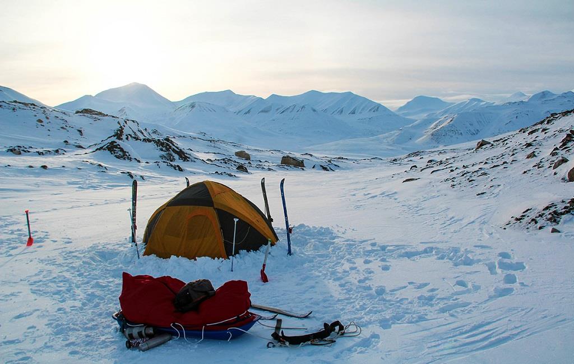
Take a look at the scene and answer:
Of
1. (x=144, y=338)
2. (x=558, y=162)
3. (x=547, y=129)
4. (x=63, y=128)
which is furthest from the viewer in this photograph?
(x=63, y=128)

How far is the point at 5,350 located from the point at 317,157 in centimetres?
7194

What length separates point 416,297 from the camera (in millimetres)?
6227

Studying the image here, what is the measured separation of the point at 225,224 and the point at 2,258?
5.08 meters

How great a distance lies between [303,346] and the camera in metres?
5.00

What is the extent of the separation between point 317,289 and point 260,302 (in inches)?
42.7

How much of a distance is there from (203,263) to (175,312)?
2.56 metres

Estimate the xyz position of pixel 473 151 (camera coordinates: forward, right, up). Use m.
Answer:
(28.38, 14.14, 2.33)

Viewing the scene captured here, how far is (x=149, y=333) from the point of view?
16.7ft

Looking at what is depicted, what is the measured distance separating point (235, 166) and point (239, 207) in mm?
37394

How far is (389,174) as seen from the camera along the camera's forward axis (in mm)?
31000

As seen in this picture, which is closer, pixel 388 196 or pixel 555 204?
pixel 555 204

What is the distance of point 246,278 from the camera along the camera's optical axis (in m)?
7.53

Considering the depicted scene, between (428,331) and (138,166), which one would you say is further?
(138,166)

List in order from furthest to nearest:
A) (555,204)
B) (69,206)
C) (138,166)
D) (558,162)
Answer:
(138,166)
(69,206)
(558,162)
(555,204)

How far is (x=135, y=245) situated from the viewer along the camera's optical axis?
29.2 ft

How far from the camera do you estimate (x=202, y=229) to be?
8.18 meters

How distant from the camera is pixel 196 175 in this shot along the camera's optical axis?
35594mm

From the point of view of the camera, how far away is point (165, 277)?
5914 millimetres

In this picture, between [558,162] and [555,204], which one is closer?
[555,204]

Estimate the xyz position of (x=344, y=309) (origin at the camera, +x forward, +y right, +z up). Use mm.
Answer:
(6016, 922, -2041)

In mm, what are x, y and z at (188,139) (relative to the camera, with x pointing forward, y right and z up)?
(78062, -20476, 8867)

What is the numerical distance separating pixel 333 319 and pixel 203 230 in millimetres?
3669
